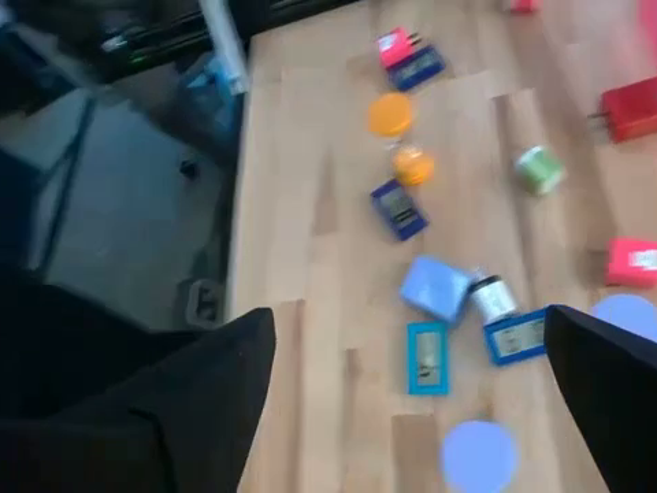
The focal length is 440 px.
1. how long is the teal flat rectangle actually, not in the image
[a] 3.1cm
[b] 4.4cm
[c] 2.1cm
[d] 6.4cm
d
2. What's the distance to the pale blue block at (435, 288) from the camera position?
[a] 59.7cm
[b] 26.6cm
[c] 39.9cm
c
3. Work out whether the small green roll or the pink block at (637, 259) is the more distant one.
[a] the pink block
[b] the small green roll
b
